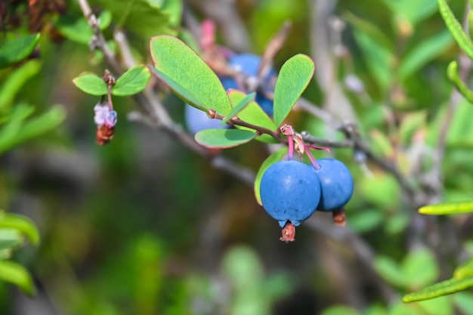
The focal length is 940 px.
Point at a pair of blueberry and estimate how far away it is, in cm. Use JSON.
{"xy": [304, 189], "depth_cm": 12.0}
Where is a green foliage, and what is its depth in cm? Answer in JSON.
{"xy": [188, 75], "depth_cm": 12.0}
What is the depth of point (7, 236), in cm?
16.3
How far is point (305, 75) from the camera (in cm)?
11.9
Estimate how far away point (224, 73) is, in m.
0.169
